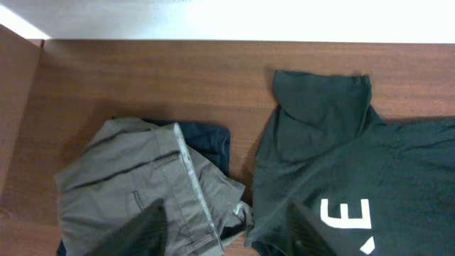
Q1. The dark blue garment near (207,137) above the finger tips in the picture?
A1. Yes.

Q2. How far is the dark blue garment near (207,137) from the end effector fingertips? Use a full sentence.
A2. The dark blue garment near (207,137) sits 14.0 inches from the gripper's fingertips.

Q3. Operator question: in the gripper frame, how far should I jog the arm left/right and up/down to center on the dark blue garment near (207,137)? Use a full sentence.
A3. To line the gripper up with the dark blue garment near (207,137) in its own frame, it should move 1.5 inches left and 5.6 inches down.

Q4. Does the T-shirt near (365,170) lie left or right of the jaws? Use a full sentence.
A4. To bring the tool in line with the T-shirt near (365,170), nudge it right.

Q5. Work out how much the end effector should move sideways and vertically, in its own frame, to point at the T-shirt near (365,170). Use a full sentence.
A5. The alignment correction needed for the T-shirt near (365,170) in gripper coordinates is 9.7 inches right and 7.0 inches down.

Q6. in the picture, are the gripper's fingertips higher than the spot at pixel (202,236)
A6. Yes.

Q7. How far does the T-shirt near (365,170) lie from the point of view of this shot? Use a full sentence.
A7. The range from the camera to the T-shirt near (365,170) is 16.2 inches.

